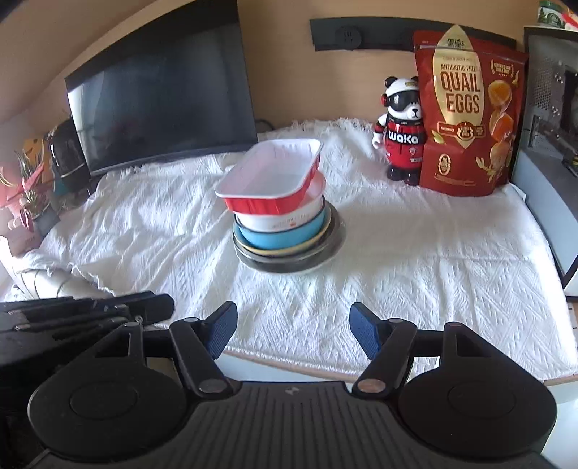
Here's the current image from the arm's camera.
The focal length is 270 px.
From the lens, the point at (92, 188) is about 83.2 cm away.
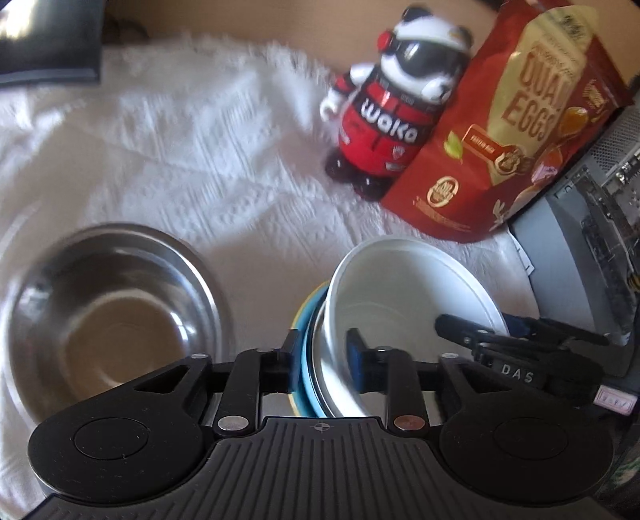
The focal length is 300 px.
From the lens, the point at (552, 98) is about 20.0 cm away.
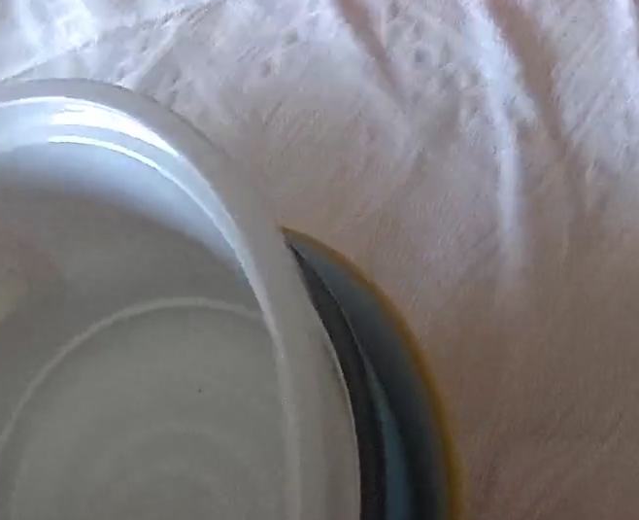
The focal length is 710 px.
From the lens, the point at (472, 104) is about 23.1 cm away.
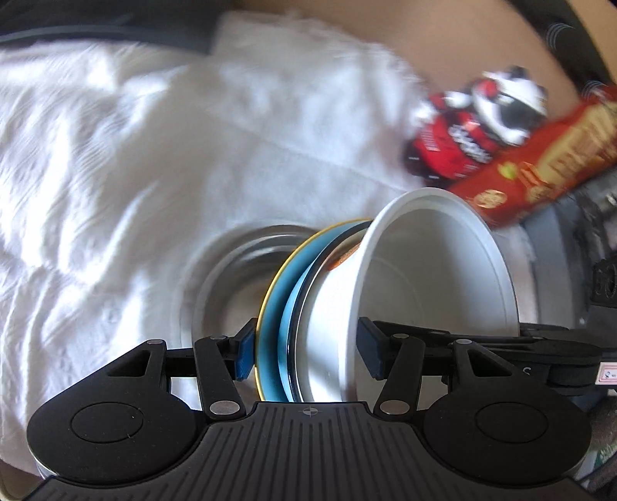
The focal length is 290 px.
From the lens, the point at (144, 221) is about 22.4 cm away.
